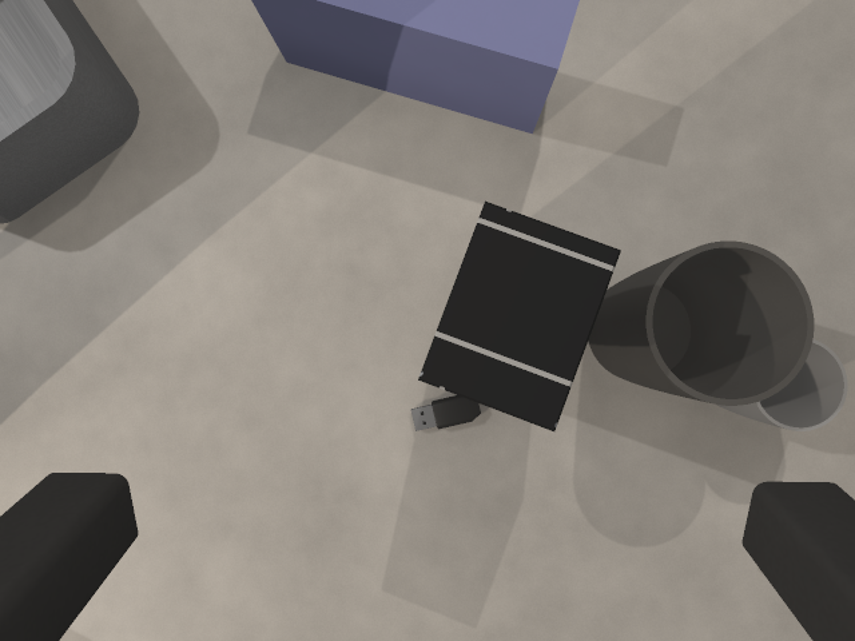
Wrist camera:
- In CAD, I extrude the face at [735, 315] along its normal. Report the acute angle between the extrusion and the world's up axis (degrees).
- 89°
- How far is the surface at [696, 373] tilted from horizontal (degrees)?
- 88°
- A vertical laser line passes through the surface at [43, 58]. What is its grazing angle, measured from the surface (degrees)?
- 90°
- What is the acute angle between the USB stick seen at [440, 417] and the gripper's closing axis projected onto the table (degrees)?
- 14°
